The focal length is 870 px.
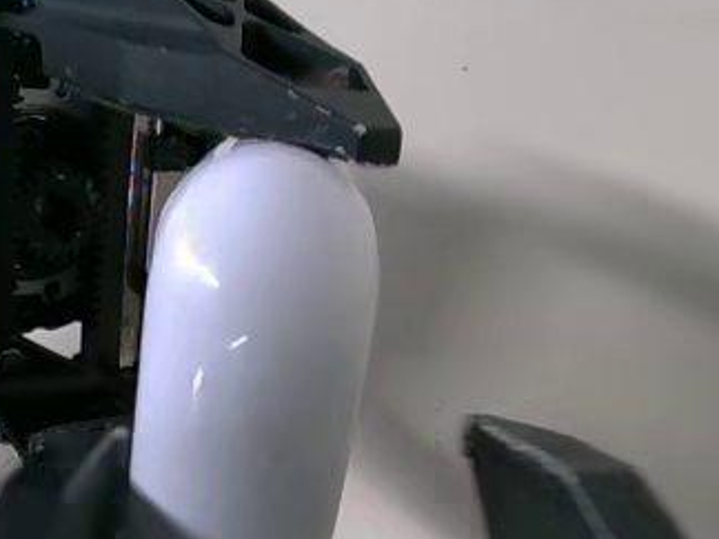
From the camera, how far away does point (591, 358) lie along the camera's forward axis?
0.19 m

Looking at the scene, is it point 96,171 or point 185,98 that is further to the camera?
point 96,171

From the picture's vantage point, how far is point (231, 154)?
90 mm

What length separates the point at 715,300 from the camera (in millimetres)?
181

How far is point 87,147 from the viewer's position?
158 millimetres

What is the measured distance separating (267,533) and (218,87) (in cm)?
5.0

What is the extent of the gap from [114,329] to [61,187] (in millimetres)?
28

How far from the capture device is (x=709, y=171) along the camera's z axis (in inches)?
7.64

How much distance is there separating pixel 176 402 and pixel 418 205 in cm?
17.0

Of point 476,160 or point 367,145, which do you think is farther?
point 476,160

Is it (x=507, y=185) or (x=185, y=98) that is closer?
(x=185, y=98)

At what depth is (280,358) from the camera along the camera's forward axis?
0.08 meters

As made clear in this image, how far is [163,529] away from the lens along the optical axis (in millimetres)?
81

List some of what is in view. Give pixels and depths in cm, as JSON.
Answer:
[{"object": "case", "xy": [245, 409], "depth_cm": 8.0}]

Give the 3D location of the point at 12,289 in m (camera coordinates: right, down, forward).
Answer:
(-0.064, 0.003, 0.153)

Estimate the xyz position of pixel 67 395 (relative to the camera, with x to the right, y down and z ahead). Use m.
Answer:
(-0.056, 0.024, 0.158)

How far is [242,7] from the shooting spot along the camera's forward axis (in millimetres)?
114

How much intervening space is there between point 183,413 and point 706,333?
129 millimetres
